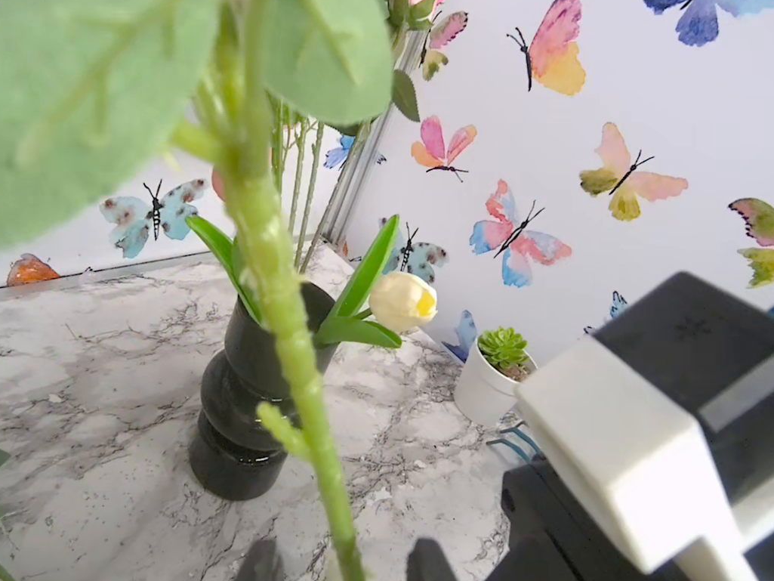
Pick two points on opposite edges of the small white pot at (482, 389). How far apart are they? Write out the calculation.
Actual size ≈ 7.4 cm
Opposite edges: (462, 370), (504, 412)
Size in the image = √((504 - 462)² + (412 - 370)²) = 59 px
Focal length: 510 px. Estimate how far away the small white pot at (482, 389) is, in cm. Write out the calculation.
Depth = focal length · actual size / size in the image = 510 · 7.4 / 59 = 64.0 cm
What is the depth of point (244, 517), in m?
0.455
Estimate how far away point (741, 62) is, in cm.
57.7
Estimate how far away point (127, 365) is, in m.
0.540
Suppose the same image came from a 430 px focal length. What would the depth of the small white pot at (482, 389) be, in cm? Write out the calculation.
Depth = focal length · actual size / size in the image = 430 · 7.4 / 59 = 53.9 cm
